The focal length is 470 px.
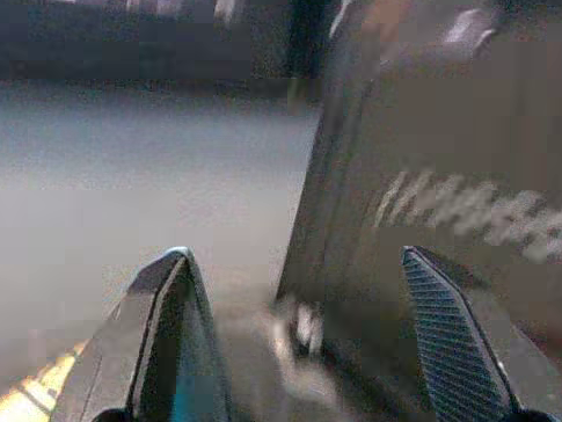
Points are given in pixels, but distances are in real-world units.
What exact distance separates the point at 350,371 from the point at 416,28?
0.25 m

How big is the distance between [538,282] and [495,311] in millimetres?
194

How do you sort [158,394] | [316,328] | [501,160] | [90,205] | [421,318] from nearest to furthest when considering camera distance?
[158,394] → [421,318] → [501,160] → [316,328] → [90,205]

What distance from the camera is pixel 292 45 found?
1.801 ft

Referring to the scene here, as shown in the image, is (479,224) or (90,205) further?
(90,205)

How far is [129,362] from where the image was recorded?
0.07 meters

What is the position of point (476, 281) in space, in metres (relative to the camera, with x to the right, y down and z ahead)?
(0.038, 0.013, 0.093)

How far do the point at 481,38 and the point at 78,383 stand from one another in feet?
0.95

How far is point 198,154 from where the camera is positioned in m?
0.54

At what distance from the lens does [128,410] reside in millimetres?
67

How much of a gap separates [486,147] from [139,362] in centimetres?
25.4

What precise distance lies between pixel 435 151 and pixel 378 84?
74 millimetres

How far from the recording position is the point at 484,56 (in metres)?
0.28

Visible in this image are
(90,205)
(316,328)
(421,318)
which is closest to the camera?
(421,318)

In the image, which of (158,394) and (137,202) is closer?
(158,394)

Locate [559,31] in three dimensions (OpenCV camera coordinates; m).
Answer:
(0.142, -0.092, 0.248)

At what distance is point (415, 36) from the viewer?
32.3 cm

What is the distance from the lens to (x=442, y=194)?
11.90 inches

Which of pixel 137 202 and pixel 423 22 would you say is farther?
pixel 137 202

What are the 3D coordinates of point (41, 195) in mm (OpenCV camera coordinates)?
(-251, -16, 474)

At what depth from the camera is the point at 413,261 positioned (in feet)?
0.37

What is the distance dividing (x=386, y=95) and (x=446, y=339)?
27.4 centimetres

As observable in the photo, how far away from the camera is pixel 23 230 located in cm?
47.7
